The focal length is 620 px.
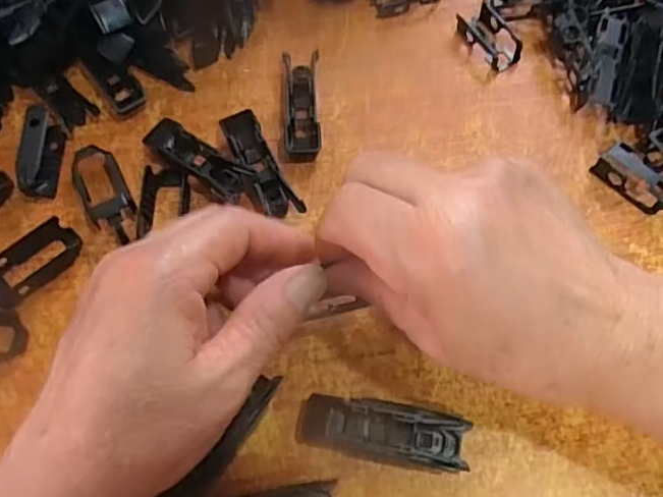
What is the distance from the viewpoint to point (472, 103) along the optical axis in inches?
13.35

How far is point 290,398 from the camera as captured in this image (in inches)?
10.77

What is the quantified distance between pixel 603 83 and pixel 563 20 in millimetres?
40

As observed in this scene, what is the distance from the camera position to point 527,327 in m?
0.201

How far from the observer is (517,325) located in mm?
201

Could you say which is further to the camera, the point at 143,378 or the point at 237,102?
the point at 237,102

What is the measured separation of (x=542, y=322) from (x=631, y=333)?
30mm

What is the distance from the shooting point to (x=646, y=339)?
20.2cm

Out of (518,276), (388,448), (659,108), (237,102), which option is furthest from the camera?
(237,102)

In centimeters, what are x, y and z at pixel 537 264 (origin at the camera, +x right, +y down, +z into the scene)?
(6.7, 0.5, 20.3)

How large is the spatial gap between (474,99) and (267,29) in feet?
0.425

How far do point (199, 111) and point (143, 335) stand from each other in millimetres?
176

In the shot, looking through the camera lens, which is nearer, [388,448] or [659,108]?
[388,448]

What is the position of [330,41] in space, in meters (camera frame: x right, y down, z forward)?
(-0.001, -0.122, 0.364)

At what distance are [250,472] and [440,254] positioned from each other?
0.433ft

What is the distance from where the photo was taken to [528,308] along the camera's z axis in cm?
20.0

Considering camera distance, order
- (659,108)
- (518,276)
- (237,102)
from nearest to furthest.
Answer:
(518,276), (659,108), (237,102)

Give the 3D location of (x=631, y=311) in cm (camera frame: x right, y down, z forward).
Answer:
(10.0, 2.1, 20.7)

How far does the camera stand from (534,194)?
216 mm

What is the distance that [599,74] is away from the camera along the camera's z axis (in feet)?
1.077

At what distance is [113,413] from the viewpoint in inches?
7.81

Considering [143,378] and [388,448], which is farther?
[388,448]

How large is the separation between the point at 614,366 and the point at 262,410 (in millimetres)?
144
